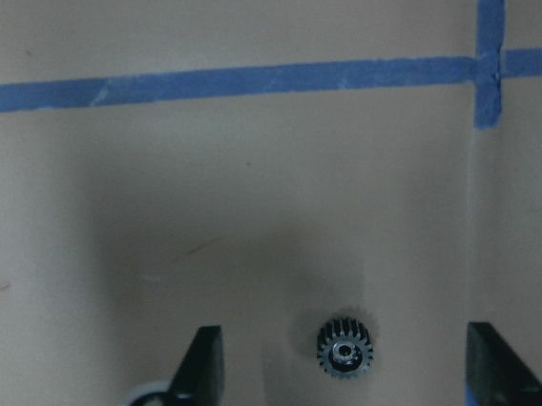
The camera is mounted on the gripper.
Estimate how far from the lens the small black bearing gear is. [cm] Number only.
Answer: 17.8
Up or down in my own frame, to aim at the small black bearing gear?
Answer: down
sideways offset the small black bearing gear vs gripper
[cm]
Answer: right: 0.2
